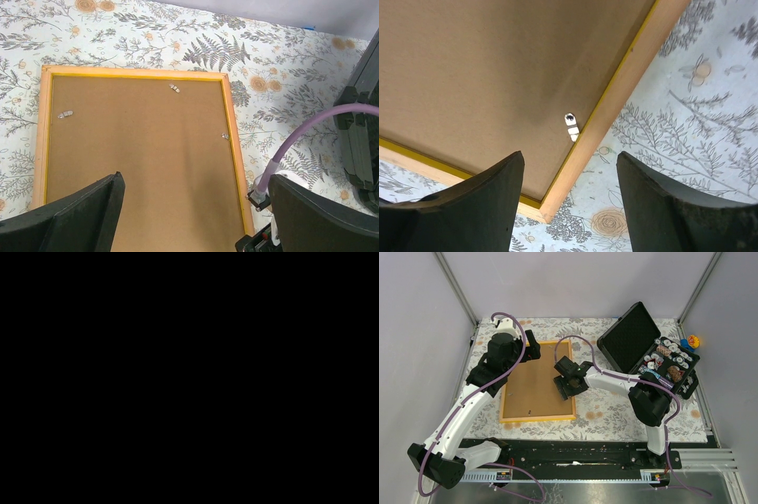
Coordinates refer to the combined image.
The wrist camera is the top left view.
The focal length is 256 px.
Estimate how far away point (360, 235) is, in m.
0.065
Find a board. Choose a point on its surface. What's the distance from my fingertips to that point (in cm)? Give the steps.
Where the fingertips would meet: at (195, 177), depth ≈ 14.9 cm
Board: at (142, 165), depth ≈ 43.0 cm
Forward = object depth - fingertip depth = 43.0 - 14.9 = 28.1 cm
Right of the fingertips ≈ -9.3 cm
Down from the fingertips ≈ 1.6 cm
Distance = √(forward² + right² + down²) = √(28.1² + (-9.3)² + 1.6²) = 29.6 cm
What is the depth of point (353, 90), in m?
0.386
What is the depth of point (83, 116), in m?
0.433
